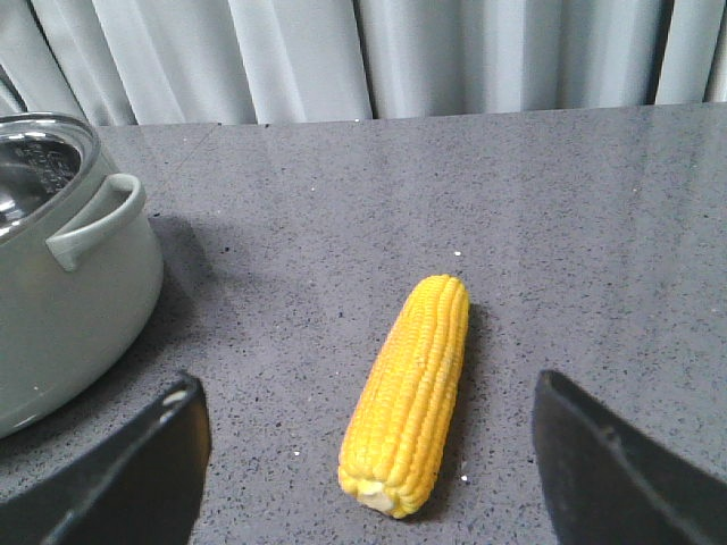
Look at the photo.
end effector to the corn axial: 14.8 cm
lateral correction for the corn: right
